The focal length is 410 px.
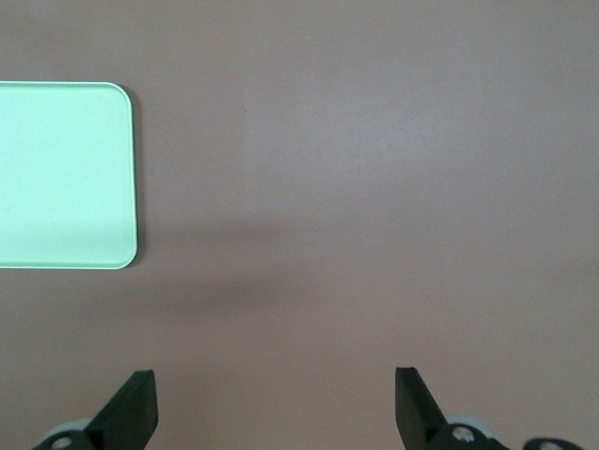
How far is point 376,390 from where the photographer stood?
621 millimetres

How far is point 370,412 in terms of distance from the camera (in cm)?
62.6

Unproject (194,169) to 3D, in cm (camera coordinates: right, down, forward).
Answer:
(-15.0, -7.9, 58.6)

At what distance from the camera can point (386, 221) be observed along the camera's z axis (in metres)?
0.591

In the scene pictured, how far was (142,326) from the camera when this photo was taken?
61.5 centimetres

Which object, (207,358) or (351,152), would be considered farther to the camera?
(207,358)

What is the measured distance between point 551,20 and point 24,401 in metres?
0.958

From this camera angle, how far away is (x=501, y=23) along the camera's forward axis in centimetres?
55.5

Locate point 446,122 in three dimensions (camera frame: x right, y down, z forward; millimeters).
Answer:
(208, -145, 572)

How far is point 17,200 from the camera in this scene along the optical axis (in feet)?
1.935

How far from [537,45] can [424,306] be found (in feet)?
1.315

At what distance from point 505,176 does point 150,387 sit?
57.3cm

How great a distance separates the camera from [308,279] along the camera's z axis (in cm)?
60.3

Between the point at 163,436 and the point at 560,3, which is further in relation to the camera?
the point at 163,436

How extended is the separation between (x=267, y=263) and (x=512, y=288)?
0.367 meters

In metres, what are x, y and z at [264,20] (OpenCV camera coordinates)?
(-0.048, -0.282, 0.559)

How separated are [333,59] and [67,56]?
0.372 m

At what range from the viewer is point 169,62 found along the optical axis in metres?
0.568

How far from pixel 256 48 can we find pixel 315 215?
0.807 feet

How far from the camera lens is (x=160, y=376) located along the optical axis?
62.4 centimetres

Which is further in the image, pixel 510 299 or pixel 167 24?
pixel 510 299
